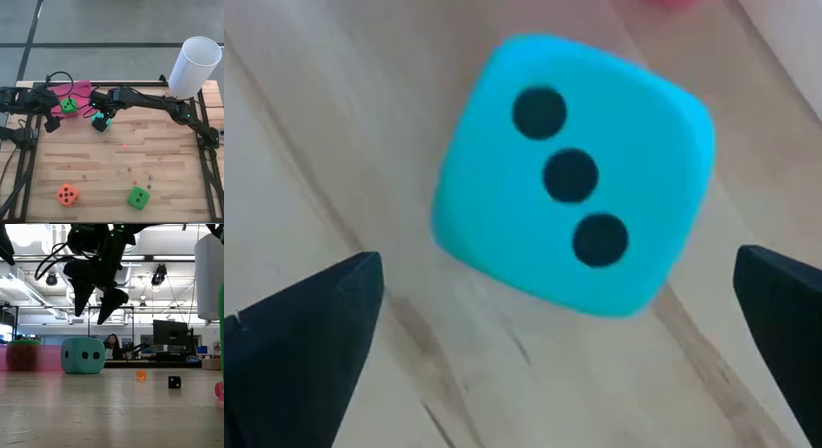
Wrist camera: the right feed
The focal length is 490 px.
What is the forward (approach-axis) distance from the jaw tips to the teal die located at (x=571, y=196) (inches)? 1.8
